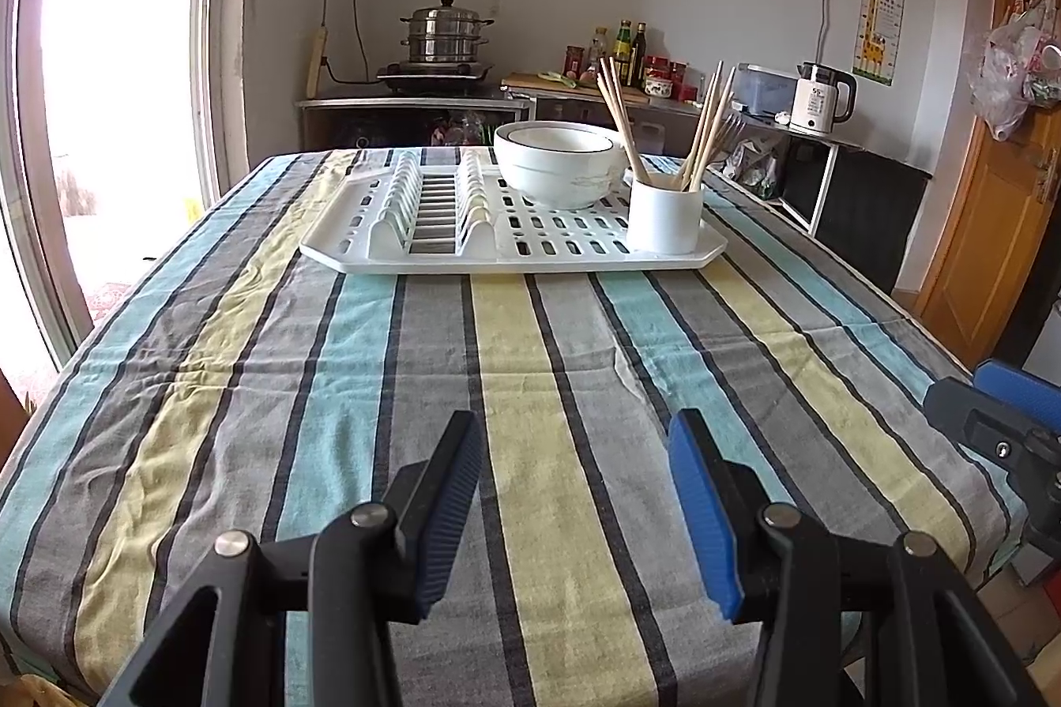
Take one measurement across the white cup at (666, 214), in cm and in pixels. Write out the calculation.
Real size ≈ 6.4 cm
Endpoints: (630, 211), (701, 218)
Apparent size = √((701 - 630)² + (218 - 211)²) = 71 px
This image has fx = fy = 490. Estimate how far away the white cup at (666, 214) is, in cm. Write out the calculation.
Depth = focal length · real size / apparent size = 490 · 6.4 / 71 = 44.2 cm
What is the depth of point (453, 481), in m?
0.09
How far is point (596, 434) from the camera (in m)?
0.25
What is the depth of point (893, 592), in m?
0.06
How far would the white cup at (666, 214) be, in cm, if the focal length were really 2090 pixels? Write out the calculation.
Depth = focal length · real size / apparent size = 2090 · 6.4 / 71 = 188.4 cm
